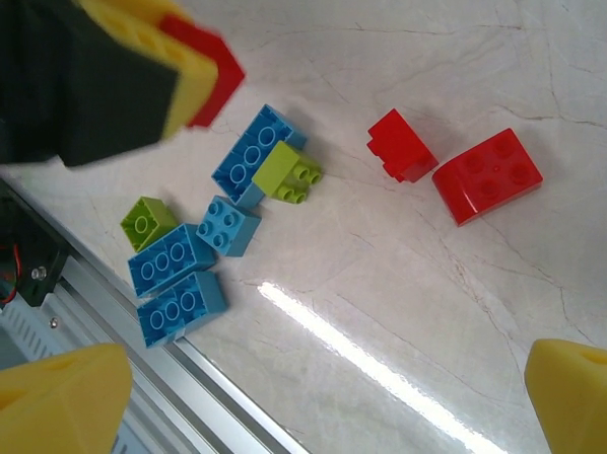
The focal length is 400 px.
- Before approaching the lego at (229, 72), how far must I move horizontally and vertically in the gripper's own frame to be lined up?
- Left: 46 millimetres and up: 48 millimetres
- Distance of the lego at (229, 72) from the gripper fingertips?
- Approximately 150 millimetres
